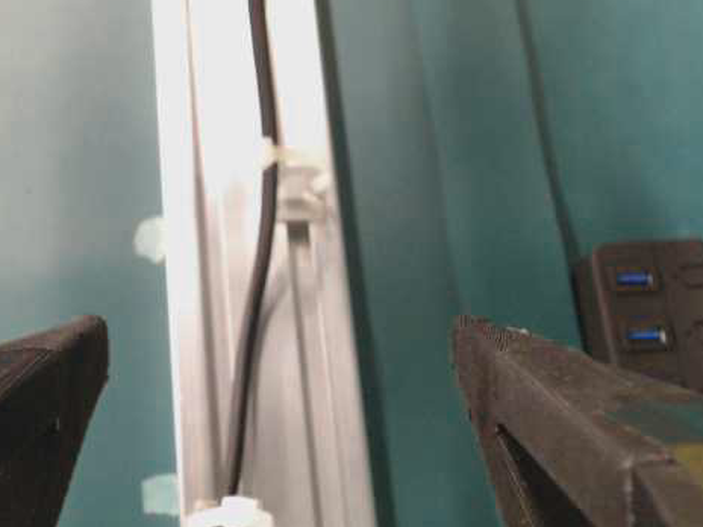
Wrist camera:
What depth would a depth sensor at the camera report for point (x=171, y=294)? No need to be exact. Reply in plain English.
Answer:
Point (x=171, y=294) appears at a camera distance of 34 cm.
I want to know how far point (x=56, y=294) is from the camera. No need to be exact. Reply in plain English.
Answer:
The range from the camera to point (x=56, y=294) is 34 cm.
Can you tell how much farther the camera is from point (x=564, y=90) than from point (x=381, y=400)? No need to be exact. Reply in plain English.
Answer:
In this image, point (x=564, y=90) is behind point (x=381, y=400) by roughly 6 cm.
From the camera, how far is point (x=684, y=374)? No need to be exact. Reply in plain English.
Answer:
Relative to the camera, point (x=684, y=374) sits at a depth of 34 cm.
distance from camera to point (x=643, y=362)? No need to be exact. Reply in plain English.
Answer:
The z-distance from the camera to point (x=643, y=362) is 34 cm.
Tell me the distance from the viewpoint to point (x=359, y=494). No need to be exact. Reply in plain English.
Answer:
From the viewpoint of this photo, point (x=359, y=494) is 31 cm away.
